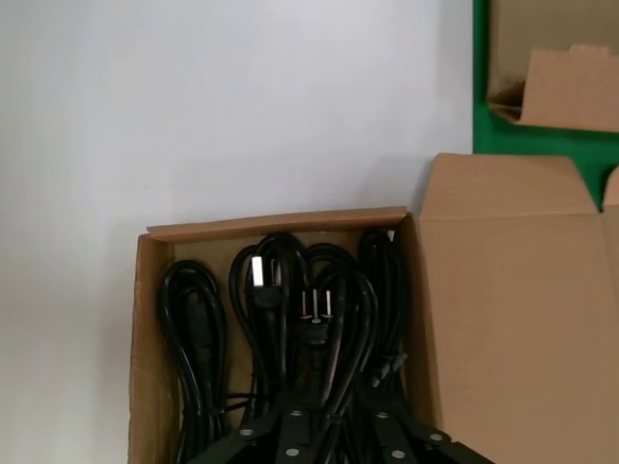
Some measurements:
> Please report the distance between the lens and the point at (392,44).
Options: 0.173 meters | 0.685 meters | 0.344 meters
0.344 meters
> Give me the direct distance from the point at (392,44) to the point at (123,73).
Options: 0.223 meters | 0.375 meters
0.223 meters
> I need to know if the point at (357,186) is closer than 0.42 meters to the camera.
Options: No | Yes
Yes
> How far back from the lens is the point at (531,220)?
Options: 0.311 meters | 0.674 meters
0.311 meters
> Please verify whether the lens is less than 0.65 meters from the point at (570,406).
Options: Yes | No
Yes
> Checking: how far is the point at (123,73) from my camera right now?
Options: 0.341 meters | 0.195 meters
0.341 meters
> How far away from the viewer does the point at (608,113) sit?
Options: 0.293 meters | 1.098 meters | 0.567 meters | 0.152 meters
0.293 meters
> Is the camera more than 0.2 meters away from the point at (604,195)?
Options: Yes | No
Yes
